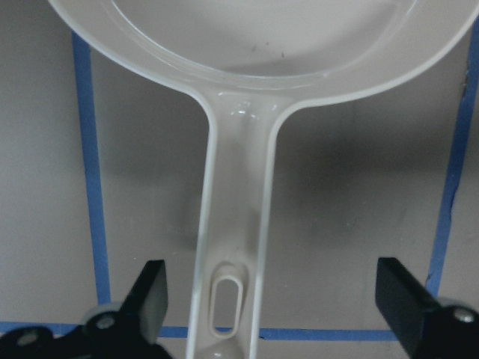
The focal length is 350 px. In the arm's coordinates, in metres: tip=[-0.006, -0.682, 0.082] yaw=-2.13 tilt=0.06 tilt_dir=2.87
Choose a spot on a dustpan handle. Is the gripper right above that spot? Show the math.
Dustpan handle: pixel (228, 247)
Where the gripper would land: (269, 251)
Error right in the image ≈ -0.020 m
Error up in the image ≈ 0.005 m
Image right, in the arm's axes = (cos(yaw), sin(yaw)) = (cos(-2.13), sin(-2.13)) = (-0.531, -0.848)
Image up, in the arm's axes = (-sin(yaw), cos(yaw)) = (0.848, -0.531)
Move = error right · image right + error up · image up = -0.020 · (-0.531, -0.848) + 0.005 · (0.848, -0.531) = (0.015, 0.014) m
New position = tip + move = (-0.006, -0.682) + (0.015, 0.014) = (0.009, -0.668) m
Distance to move = √(0.015² + 0.014²) = 0.021 m
Lined up (within 0.02 m)? 0.021 ≥ 0.02, so no
